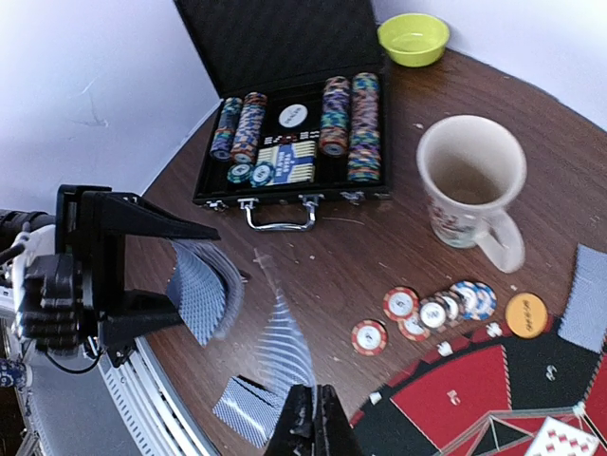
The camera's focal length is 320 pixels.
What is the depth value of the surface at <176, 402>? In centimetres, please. 40.4
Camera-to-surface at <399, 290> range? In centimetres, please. 35.6
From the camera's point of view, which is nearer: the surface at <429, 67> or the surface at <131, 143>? surface at <429, 67>
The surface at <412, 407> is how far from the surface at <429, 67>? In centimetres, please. 48.5
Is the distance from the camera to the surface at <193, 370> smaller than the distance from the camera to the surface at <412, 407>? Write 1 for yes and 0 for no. 0
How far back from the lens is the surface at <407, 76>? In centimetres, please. 46.2
